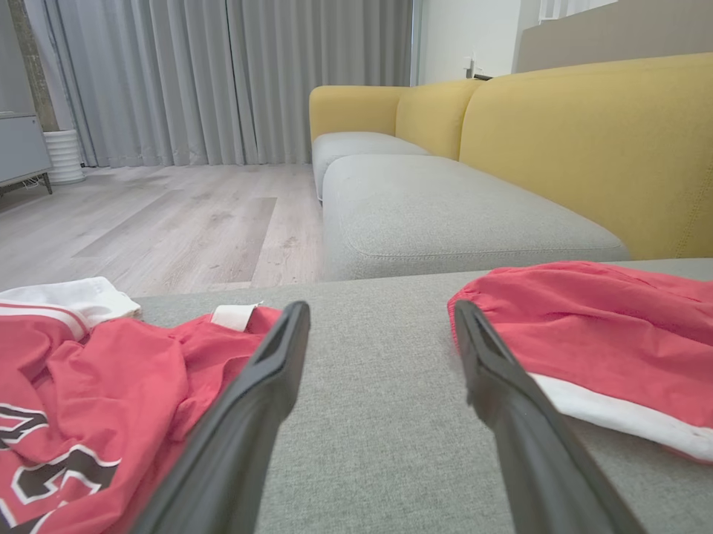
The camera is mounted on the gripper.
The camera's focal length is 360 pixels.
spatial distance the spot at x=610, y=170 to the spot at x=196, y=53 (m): 3.4
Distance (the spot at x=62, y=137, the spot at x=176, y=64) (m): 1.1
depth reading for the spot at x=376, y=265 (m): 0.6
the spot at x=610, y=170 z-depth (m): 0.8
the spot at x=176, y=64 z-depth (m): 3.2
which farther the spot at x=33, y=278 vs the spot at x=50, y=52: spot at x=50, y=52
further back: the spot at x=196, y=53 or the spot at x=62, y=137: spot at x=196, y=53
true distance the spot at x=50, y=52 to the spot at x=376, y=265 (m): 3.8
